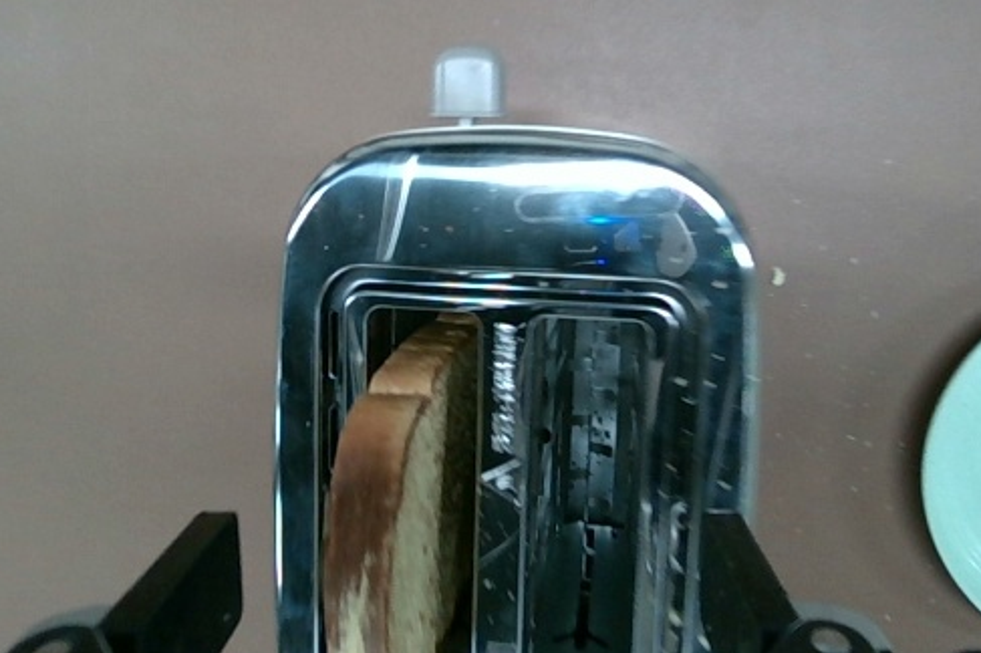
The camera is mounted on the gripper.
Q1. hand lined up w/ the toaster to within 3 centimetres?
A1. no

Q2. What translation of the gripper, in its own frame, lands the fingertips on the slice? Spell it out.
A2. left: two centimetres, down: two centimetres, forward: four centimetres

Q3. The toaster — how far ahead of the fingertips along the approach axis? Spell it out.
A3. seven centimetres

